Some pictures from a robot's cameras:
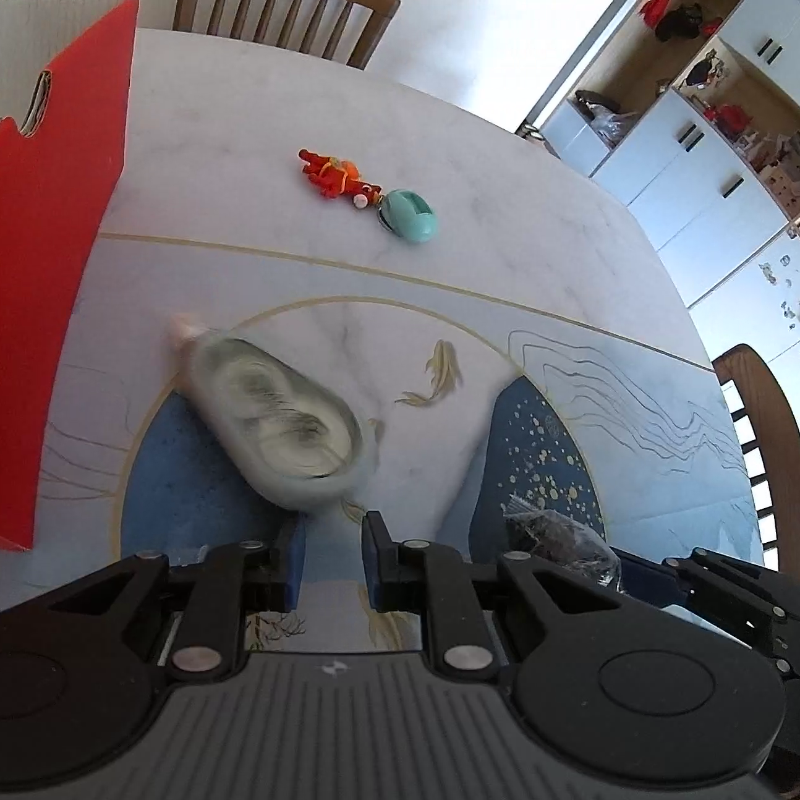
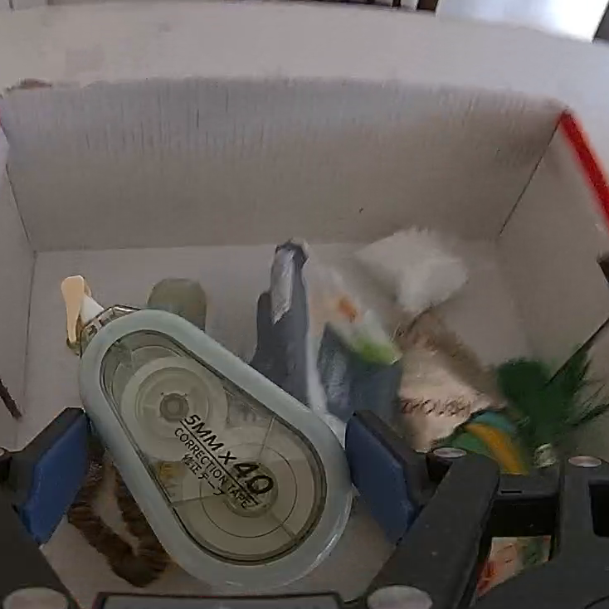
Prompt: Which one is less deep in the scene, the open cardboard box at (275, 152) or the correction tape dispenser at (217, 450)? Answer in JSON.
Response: {"estimate": "correction tape dispenser"}

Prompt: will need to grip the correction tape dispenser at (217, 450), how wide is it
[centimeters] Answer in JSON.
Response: {"estimate_cm": 4.5}

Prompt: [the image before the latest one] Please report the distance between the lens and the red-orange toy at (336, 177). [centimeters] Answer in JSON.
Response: {"estimate_cm": 25.6}

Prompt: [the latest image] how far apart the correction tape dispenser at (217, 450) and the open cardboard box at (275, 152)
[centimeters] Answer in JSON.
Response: {"estimate_cm": 17.9}

